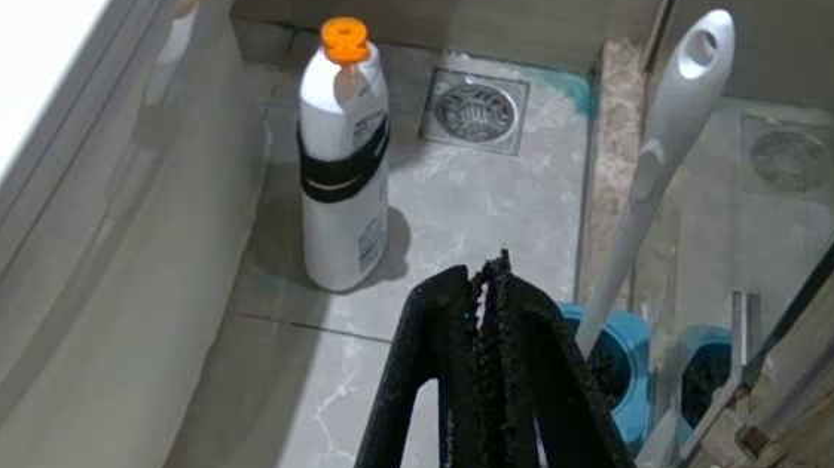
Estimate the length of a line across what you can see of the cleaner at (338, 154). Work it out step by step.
Physical size ~ 6.4 cm
Opposite edges: (301, 154), (385, 154)
Apparent size = 385 - 301 = 84 px
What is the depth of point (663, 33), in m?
0.884
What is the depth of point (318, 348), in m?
0.821
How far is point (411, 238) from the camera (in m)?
0.884
